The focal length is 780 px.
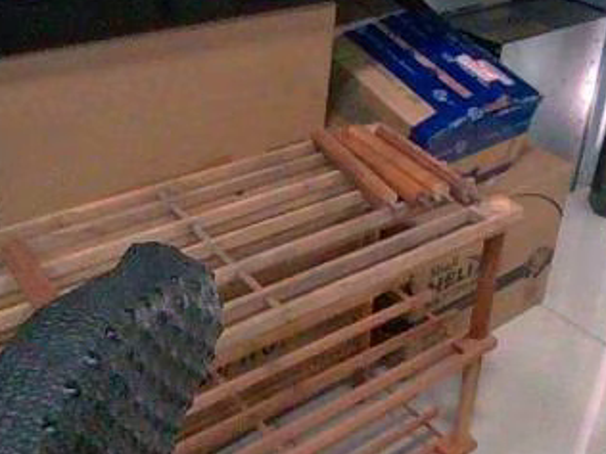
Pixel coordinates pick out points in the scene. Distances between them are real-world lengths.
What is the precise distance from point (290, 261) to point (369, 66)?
0.41 meters

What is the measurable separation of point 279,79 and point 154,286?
2.732 feet

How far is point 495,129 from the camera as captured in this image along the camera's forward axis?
3.399 feet

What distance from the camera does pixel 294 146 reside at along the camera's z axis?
0.88 metres

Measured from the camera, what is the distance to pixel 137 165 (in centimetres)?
83.8

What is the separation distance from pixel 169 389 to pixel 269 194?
70.9cm

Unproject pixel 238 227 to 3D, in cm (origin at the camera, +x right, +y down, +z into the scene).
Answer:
(-6.1, 0.0, 77.0)

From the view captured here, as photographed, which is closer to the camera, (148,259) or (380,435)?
(148,259)

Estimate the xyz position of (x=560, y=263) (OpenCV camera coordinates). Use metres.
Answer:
(0.486, 0.069, 1.399)

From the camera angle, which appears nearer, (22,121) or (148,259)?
(148,259)

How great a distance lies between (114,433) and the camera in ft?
0.25

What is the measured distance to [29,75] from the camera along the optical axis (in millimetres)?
722

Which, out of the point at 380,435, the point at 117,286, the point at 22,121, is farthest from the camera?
the point at 380,435

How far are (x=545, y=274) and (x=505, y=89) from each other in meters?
0.39

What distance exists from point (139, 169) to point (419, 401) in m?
0.50

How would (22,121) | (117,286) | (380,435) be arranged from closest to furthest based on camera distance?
(117,286) < (22,121) < (380,435)

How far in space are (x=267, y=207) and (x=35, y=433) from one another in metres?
0.73

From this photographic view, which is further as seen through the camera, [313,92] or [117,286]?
[313,92]

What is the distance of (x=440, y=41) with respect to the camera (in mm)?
1070

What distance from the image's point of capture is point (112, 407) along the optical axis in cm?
7.5

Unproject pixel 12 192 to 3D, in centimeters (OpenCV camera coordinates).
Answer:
(-27.0, -3.3, 76.6)

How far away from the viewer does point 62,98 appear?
752 mm

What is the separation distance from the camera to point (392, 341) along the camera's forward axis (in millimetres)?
895
